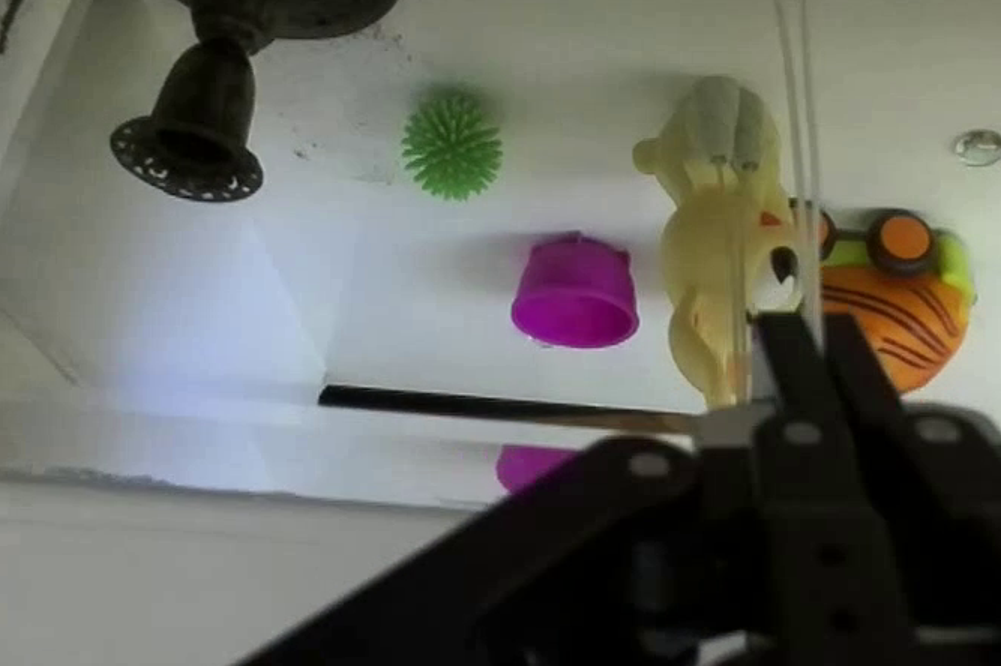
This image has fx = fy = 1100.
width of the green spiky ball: 3.6 centimetres
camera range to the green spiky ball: 40.4 centimetres
